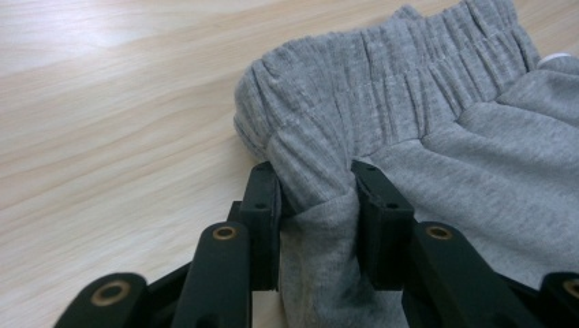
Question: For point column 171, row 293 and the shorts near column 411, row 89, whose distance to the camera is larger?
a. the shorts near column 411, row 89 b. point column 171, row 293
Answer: a

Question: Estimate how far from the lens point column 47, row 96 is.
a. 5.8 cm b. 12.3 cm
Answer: b

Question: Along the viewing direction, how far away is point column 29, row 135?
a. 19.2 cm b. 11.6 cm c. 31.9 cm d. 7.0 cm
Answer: b

